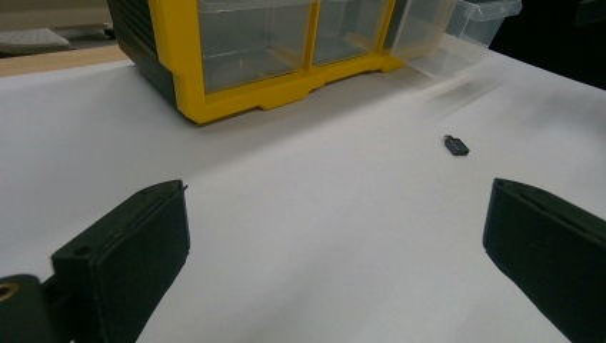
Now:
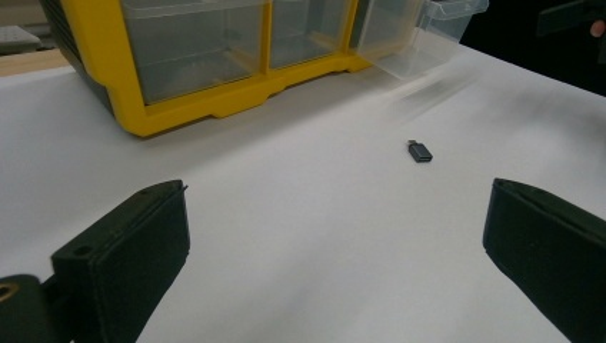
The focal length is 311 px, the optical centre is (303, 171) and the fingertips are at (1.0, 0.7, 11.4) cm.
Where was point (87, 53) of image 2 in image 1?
[165, 41]
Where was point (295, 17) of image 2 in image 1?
[332, 19]
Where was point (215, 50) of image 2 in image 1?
[258, 48]
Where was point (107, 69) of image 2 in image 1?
[180, 57]
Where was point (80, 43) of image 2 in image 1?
[159, 32]
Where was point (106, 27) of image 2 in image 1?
[183, 19]
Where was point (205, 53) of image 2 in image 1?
[250, 50]
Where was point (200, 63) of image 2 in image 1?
[246, 59]
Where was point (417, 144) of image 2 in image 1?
[454, 139]
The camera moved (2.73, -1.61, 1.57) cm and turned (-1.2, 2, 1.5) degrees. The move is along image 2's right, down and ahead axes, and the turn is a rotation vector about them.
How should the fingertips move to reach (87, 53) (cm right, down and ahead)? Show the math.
Match in image 1: (165, 41)
Lens distortion: small
Without the rotation = (165, 41) rotated by (1.2, -2, -1.5) degrees = (147, 35)
Shift in x = 147 − 87 = 60 px
Pixels from centre = 147 − 303 = -156 px
Depth = (focal length × move right − pixels from centre × move ahead) / shift = (311 × 2.73 − (-156) × 1.57) / 60 = (849.03 − (-244.92)) / 60 = 1093.95 / 60 = 18.2 cm
Right of the camera ≈ -12.8 cm
Down from the camera ≈ -7.0 cm
From the fingertips = (right, down, depth) − fingertips = (-12.8, -7.0, 18.2) − (1.0, 0.7, 11.4) = (-13.8, -7.7, 6.8) cm
Between the fingers? no
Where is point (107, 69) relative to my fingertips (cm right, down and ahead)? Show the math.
Match in image 1: (180, 57)
Lens distortion: small
Without the rotation = (180, 57) rotated by (1.2, -2, -1.5) degrees = (163, 51)
Shift in x = 163 − 107 = 56 px
Pixels from centre = 163 − 303 = -140 px
Depth = (focal length × move right − pixels from centre × move ahead) / shift = (311 × 2.73 − (-140) × 1.57) / 56 = (849.03 − (-219.8)) / 56 = 1068.83 / 56 = 19.1 cm
Right of the camera = (x − centre x) × depth / focal length = (107 − 303) × 19.1 / 311 = -12.0 cm
Down from the camera = (y − centre y) × depth / focal length = (69 − 171) × 19.1 / 311 = -6.3 cm
From the fingertips = (right, down, depth) − fingertips = (-12.0, -6.3, 19.1) − (1.0, 0.7, 11.4) = (-13.0, -7.0, 7.7) cm
Between the fingers? no
